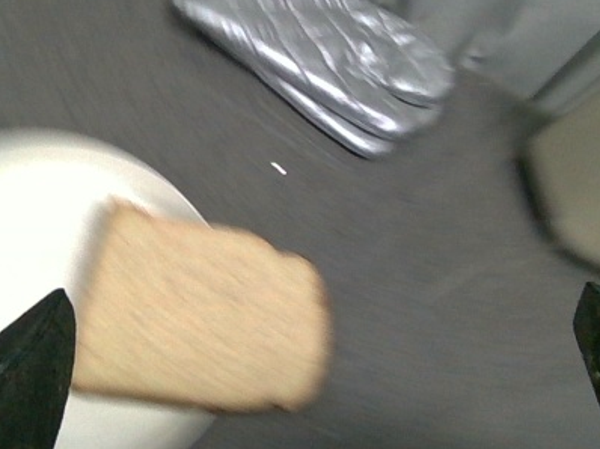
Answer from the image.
Q1. From this vantage point, how far off is the bread at pixel column 201, row 314? No need to be exact. Reply in plain English.
A1. The camera is 0.32 metres from the bread at pixel column 201, row 314.

